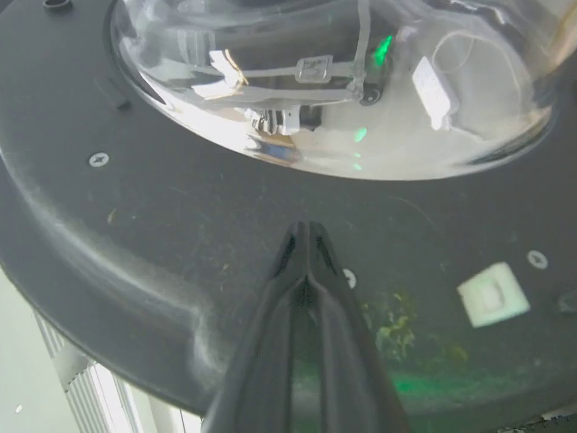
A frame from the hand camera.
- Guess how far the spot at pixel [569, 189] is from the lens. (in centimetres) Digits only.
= 14.1
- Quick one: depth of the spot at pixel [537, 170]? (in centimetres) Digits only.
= 14.7
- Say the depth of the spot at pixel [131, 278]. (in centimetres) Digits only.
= 11.2
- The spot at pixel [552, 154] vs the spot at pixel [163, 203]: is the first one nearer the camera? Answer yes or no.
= No
